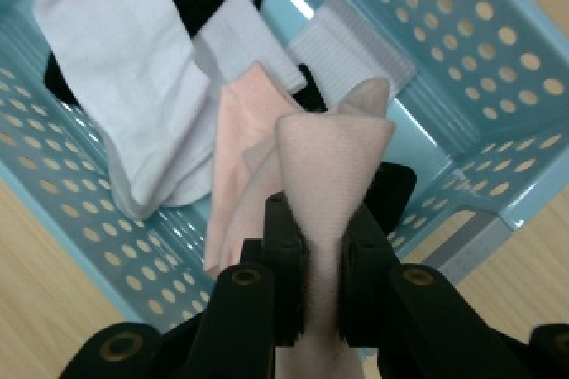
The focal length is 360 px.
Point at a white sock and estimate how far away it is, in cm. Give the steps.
Position in the image: (339, 45)
Endpoints: (321, 91), (374, 32)
Apparent size = √((374 − 321)² + (91 − 32)²) = 79 px
True size ≈ 4.8 cm
Distance from the camera = focal length × true size / apparent size = 360 × 4.8 / 79 = 21.9 cm
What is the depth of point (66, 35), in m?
0.225
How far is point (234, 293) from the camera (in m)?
0.066
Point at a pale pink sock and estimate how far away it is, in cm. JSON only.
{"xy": [257, 101], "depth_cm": 19.1}
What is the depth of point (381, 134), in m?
0.089
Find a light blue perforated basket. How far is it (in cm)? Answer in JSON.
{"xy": [505, 111], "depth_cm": 18.9}
